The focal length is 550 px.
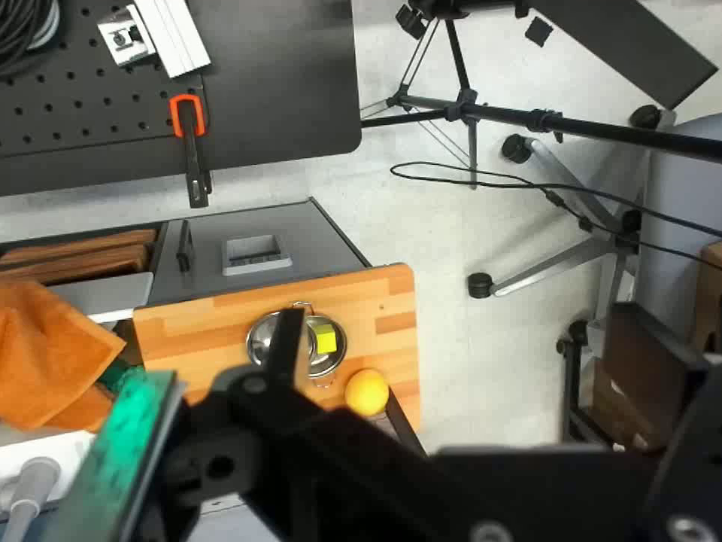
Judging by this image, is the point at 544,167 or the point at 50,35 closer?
the point at 50,35

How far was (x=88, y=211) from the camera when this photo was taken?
1183mm

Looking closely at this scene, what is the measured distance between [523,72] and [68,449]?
1192mm

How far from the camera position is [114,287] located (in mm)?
799

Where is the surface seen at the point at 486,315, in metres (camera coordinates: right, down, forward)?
(0.342, 0.120, 1.499)

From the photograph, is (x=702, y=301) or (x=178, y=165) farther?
(x=702, y=301)

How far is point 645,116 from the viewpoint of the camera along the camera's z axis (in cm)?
138.9

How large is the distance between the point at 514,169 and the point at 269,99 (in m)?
0.948

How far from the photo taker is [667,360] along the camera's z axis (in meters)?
0.129

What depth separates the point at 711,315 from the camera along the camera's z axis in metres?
0.981

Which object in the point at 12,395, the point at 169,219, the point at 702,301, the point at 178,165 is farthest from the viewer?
the point at 169,219

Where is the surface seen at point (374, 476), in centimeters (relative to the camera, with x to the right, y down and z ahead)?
(0.2, 3.0, 8.1)

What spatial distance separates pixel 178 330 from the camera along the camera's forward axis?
0.740 meters

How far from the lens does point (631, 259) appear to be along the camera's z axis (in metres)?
1.363

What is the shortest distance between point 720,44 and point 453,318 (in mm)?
982

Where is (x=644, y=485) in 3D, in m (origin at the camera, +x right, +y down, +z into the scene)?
(0.044, 0.033, 0.084)

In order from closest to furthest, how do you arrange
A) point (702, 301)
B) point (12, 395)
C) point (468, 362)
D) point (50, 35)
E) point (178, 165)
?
point (50, 35) → point (178, 165) → point (12, 395) → point (702, 301) → point (468, 362)

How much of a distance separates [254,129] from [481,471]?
510 mm

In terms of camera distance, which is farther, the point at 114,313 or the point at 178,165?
the point at 114,313

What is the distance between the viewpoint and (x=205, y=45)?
0.513 m

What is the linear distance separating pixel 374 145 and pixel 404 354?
0.605 metres

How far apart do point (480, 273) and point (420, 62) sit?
21.82 inches

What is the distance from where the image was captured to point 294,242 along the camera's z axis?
960 mm
